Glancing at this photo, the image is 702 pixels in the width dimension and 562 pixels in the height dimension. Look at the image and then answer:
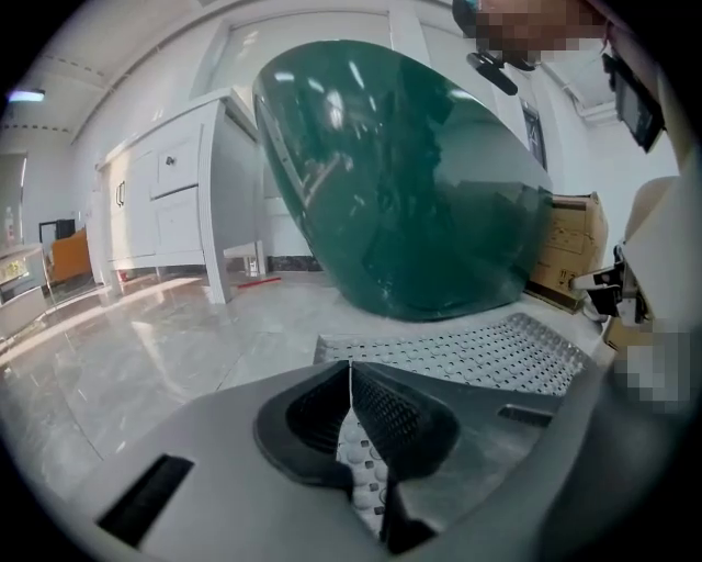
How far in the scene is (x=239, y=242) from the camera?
0.65 meters

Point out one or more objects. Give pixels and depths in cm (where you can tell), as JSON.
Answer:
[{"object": "big dark green tub", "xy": [406, 188], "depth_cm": 28.9}, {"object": "white cabinet", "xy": [177, 210]}]

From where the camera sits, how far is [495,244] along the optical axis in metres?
0.34

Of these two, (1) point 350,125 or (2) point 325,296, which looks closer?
(1) point 350,125

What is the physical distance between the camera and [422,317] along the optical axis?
432 millimetres

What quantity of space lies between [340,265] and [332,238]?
7.4cm

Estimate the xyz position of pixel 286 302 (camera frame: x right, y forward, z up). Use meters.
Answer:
(-0.220, 0.552, -0.074)

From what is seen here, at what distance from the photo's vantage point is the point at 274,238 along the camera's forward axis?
878 mm

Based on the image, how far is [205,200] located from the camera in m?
0.40

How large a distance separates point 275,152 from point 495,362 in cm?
68.2

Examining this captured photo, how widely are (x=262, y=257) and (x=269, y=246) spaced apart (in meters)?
0.07

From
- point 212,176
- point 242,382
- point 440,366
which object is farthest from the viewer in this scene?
point 212,176

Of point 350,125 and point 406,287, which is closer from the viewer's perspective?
point 350,125

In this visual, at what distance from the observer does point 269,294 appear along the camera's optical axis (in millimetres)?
615

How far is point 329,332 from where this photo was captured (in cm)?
39.4

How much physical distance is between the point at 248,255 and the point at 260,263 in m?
0.10

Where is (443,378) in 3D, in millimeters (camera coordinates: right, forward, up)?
(163, 245, -171)

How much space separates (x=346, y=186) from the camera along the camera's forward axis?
1.025 feet
